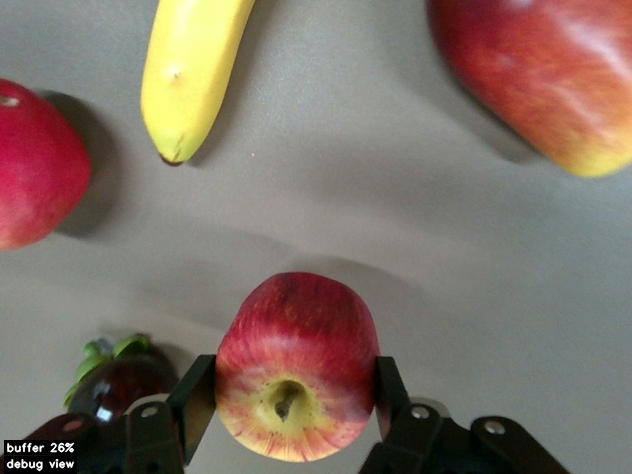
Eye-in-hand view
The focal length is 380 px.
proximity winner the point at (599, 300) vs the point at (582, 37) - the point at (582, 37)
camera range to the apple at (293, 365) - 0.130m
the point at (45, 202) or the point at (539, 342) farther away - the point at (539, 342)
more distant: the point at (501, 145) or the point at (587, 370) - the point at (587, 370)
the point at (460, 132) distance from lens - 0.192m
